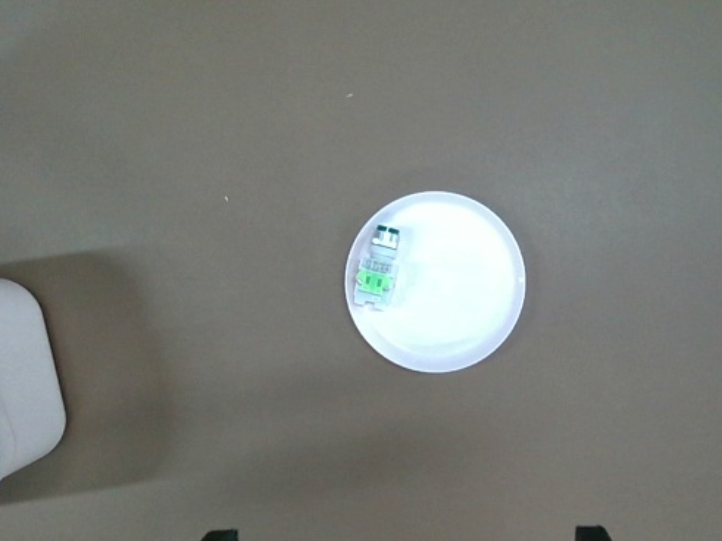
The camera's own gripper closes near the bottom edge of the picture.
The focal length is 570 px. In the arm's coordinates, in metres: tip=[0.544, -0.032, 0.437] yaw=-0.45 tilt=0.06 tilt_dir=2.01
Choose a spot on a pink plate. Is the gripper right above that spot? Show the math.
Pink plate: at (458, 322)
Spot straight below the gripper: (449, 355)
Gap right in the picture ≈ 0.009 m
Gap up in the picture ≈ 0.033 m
Picture right, in the arm's axes = (cos(yaw), sin(yaw)) = (cos(-0.45), sin(-0.45)) = (0.900, -0.435)
Picture up, in the arm's axes = (-sin(yaw), cos(yaw)) = (0.435, 0.900)
Move = gap right · picture right + gap up · picture up = 0.009 · (0.900, -0.435) + 0.033 · (0.435, 0.900) = (0.022, 0.026) m
Target = tip + move = (0.544, -0.032) + (0.022, 0.026) = (0.566, -0.006) m
Length of the move = √(0.022² + 0.026²) = 0.034 m
Lined up (within 0.02 m)? 0.034 ≥ 0.02, so no
